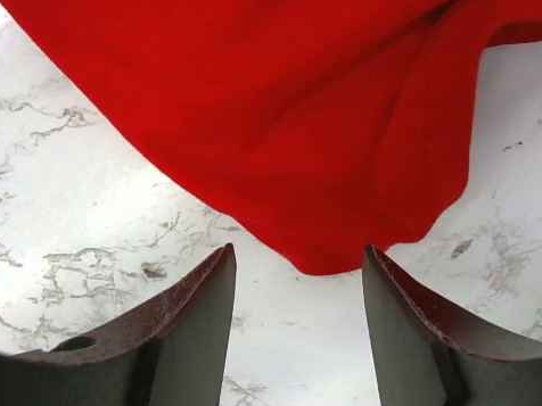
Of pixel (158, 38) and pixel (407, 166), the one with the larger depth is pixel (407, 166).
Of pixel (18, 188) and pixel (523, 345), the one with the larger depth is pixel (18, 188).
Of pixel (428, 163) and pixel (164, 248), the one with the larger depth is pixel (164, 248).
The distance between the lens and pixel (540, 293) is 22.4 cm.
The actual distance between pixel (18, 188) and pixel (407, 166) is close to 17.0 cm.
